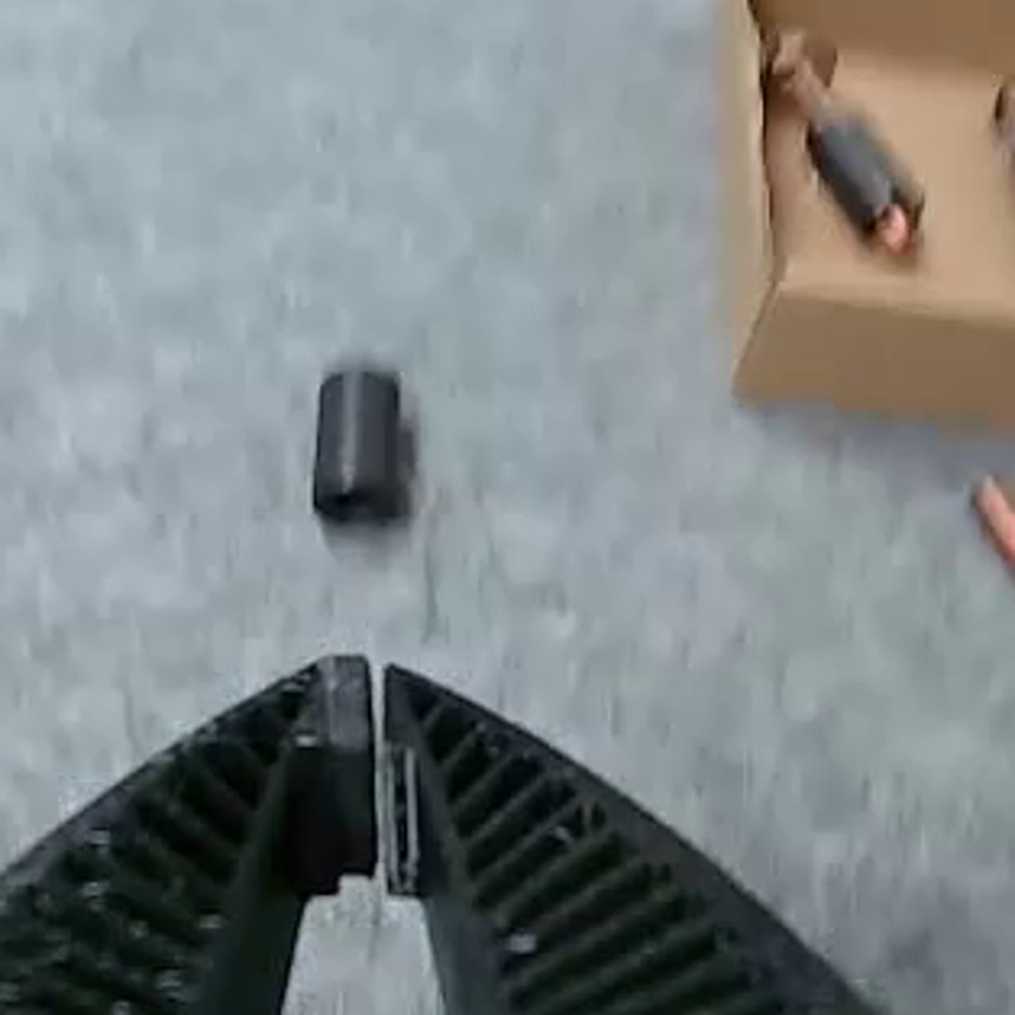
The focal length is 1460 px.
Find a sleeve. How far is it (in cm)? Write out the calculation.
Pixel: (357, 441)
Edges: (365, 363), (365, 525)
Apparent size = 525 - 363 = 162 px
Real size ~ 3.5 cm
Depth = focal length * real size / apparent size = 1460 * 3.5 / 162 = 31.5 cm
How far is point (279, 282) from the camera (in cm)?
36.7
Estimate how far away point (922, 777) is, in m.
0.281
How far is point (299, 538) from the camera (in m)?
0.317
